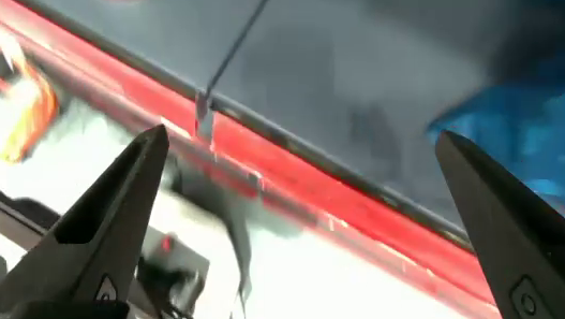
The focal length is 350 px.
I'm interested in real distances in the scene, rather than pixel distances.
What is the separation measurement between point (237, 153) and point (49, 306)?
203 millimetres

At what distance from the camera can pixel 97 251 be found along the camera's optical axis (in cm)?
7.4

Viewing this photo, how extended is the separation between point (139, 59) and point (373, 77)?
0.168 metres

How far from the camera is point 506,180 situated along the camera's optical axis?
0.095 meters

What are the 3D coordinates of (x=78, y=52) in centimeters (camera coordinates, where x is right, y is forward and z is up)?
(-15.3, 25.9, 8.1)

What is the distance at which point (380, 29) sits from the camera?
0.251 metres

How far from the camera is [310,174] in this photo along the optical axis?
24.4 cm

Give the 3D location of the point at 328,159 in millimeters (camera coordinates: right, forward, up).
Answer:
(31, 237, 0)

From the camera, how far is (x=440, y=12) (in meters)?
0.253

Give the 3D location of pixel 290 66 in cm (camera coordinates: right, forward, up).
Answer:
(0.5, 24.7, 6.6)

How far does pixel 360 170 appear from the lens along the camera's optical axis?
9.30 inches

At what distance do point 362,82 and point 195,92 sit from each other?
0.387 ft

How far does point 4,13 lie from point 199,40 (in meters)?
0.160

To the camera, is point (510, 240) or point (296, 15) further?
point (296, 15)

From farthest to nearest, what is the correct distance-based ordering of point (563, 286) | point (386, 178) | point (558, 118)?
point (386, 178) > point (558, 118) > point (563, 286)

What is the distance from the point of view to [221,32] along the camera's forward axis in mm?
252

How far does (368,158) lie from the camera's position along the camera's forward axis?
0.237m

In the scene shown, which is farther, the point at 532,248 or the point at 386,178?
the point at 386,178

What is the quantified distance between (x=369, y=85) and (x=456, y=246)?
0.403 ft

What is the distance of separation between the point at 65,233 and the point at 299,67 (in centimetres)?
19.7

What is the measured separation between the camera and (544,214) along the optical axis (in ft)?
0.276

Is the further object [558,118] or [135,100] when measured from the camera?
[135,100]

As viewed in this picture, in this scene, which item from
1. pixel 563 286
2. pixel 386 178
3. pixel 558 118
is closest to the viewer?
pixel 563 286
